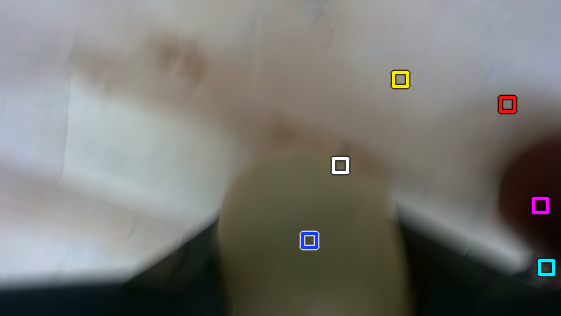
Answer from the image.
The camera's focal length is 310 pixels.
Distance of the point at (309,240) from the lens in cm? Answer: 6.7 centimeters
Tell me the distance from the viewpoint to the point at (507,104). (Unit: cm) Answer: 8.5 centimeters
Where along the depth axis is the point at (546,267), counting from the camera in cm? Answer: 6.9 centimeters
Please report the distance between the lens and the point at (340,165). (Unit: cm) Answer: 7.5 centimeters
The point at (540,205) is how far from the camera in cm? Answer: 7.0 centimeters
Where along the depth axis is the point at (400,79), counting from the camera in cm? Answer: 8.3 centimeters
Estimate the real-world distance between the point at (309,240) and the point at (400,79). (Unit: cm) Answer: 5.0 centimeters
